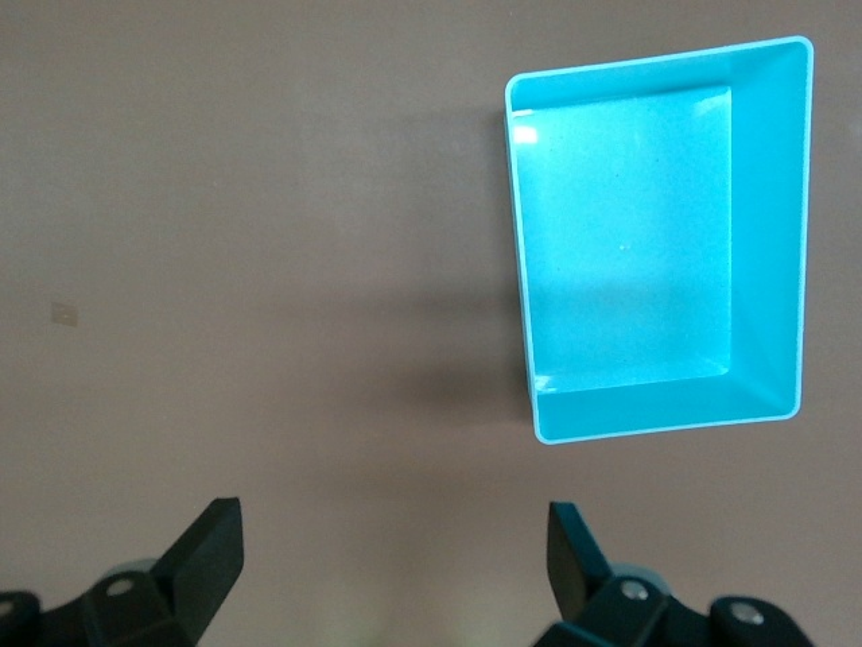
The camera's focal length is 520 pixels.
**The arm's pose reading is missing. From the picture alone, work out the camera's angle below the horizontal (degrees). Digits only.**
77

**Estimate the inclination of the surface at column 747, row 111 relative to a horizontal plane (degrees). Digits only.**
86

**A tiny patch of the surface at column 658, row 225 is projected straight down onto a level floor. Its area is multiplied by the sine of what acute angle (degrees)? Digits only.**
90

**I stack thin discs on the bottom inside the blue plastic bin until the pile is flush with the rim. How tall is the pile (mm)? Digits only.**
96

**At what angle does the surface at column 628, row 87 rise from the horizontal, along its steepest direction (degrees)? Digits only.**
84

